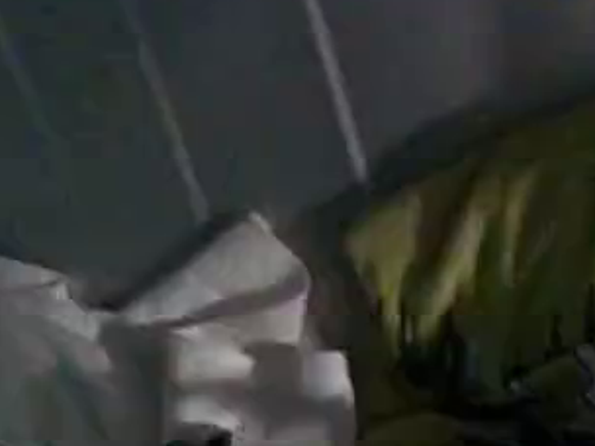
| the point at [269, 272] → the white garment at [85, 376] length (cm) | 8 |
| depth of the point at [153, 300] (cm) | 25 |
| estimated depth of the white garment at [85, 376] (cm) | 24 |
| the point at [45, 288] depth (cm) | 24 |
